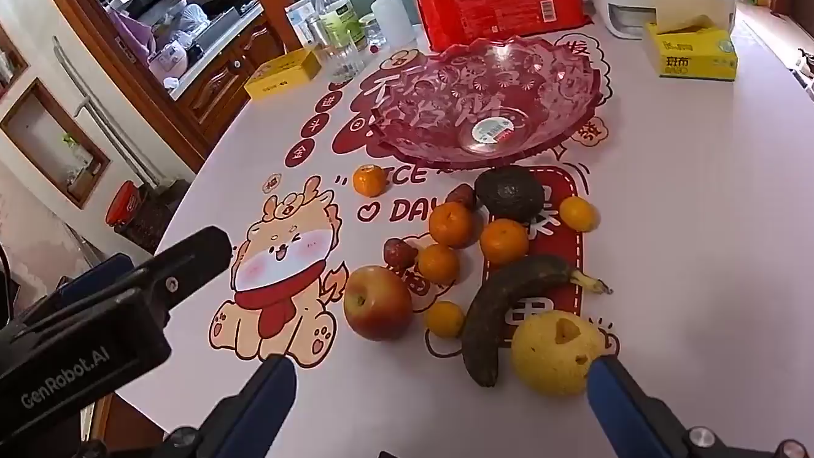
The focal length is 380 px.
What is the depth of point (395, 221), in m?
0.430
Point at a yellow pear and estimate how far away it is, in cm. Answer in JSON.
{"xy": [554, 351], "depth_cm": 24.6}
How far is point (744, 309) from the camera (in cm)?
26.0
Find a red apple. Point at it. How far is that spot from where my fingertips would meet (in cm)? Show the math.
Where the fingertips would meet: pixel (444, 355), depth ≈ 12.9 cm
Red apple: pixel (377, 303), depth ≈ 31.6 cm
Forward = object depth - fingertip depth = 31.6 - 12.9 = 18.7 cm
Right of the fingertips ≈ -5.6 cm
Down from the fingertips ≈ 0.8 cm
Straight-line distance = √(forward² + right² + down²) = √(18.7² + (-5.6)² + 0.8²) = 19.5 cm
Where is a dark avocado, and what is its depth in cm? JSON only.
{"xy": [508, 193], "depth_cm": 34.6}
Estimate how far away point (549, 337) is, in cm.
25.5
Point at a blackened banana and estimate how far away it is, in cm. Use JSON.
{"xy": [483, 322], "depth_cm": 30.6}
